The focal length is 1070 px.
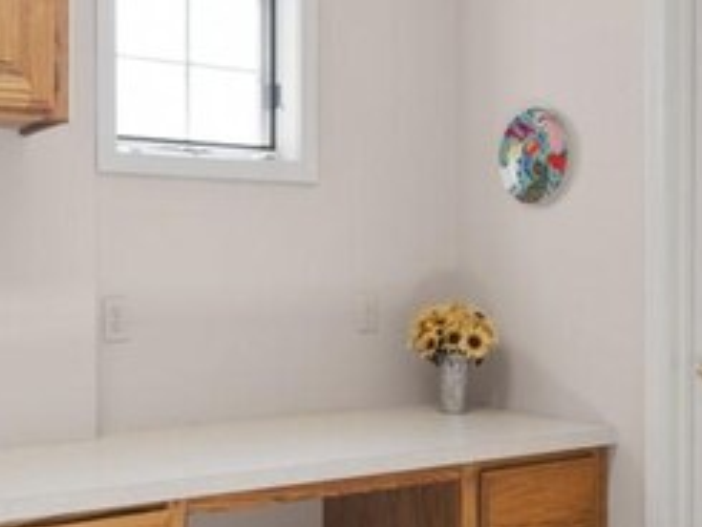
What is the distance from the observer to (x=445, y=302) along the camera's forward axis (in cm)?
343

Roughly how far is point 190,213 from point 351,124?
61cm

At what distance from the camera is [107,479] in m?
2.17

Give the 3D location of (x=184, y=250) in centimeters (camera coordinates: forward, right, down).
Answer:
(293, -46, -4)

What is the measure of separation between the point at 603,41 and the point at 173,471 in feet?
5.43

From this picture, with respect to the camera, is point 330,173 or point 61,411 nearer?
point 61,411

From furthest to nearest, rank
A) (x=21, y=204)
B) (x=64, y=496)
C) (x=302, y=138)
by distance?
(x=302, y=138) → (x=21, y=204) → (x=64, y=496)

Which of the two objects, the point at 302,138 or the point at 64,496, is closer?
the point at 64,496

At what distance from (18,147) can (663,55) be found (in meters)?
1.64

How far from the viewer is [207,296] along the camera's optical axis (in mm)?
2970

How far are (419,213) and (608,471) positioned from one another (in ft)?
3.22

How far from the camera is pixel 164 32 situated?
3.03 m

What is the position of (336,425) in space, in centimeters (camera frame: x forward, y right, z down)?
(292, -4, 44)

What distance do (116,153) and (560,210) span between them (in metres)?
1.26

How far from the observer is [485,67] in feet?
11.0

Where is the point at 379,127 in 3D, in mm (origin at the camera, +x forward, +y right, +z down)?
(3304, 85, -418)

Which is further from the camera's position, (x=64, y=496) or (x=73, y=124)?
(x=73, y=124)

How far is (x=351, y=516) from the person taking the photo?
309cm

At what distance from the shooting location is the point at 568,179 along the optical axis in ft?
10.0

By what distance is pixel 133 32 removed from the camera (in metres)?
2.97

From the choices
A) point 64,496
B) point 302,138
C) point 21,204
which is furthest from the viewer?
point 302,138

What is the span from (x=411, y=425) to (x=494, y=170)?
2.85 ft

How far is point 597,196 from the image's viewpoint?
9.75 feet
